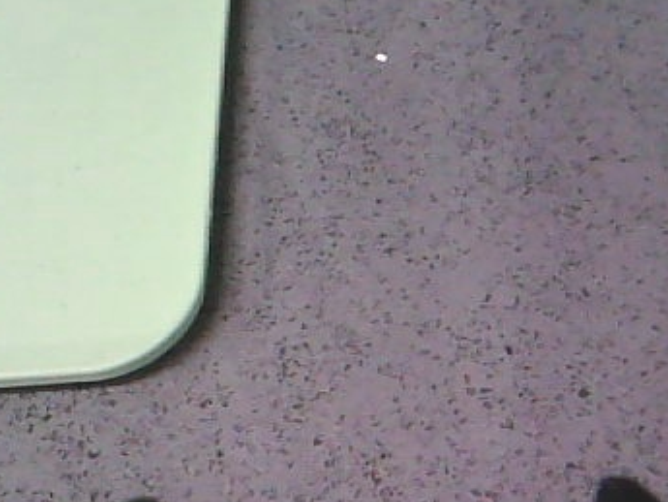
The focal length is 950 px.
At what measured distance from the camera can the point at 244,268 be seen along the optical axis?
33.1 cm

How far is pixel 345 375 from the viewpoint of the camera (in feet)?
0.99

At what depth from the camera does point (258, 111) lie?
14.74 inches

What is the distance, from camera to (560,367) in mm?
292

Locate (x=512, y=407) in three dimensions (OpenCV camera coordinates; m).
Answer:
(0.054, 0.048, 0.286)

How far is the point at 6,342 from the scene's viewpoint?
1.058 feet

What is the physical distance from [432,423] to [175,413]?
0.08m

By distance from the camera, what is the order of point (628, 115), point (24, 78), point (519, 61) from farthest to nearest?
point (24, 78) → point (519, 61) → point (628, 115)

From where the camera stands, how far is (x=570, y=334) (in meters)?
0.30

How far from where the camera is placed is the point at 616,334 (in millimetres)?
296

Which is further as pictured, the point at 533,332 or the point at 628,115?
the point at 628,115

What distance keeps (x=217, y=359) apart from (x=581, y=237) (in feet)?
0.42

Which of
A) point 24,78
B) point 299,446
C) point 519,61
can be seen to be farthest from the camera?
point 24,78

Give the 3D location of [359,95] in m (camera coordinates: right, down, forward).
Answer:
(0.010, -0.060, 0.372)

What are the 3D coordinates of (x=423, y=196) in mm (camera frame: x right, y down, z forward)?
(32, -19, 339)

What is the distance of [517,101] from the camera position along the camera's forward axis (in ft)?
1.18

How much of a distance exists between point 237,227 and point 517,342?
109mm

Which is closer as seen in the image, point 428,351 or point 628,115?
point 428,351

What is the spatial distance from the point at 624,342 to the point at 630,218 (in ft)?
0.16

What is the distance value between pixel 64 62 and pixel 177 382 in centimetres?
16.3

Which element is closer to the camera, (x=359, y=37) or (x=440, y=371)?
(x=440, y=371)

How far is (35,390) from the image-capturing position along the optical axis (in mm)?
313

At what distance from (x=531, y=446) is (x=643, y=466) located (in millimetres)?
32
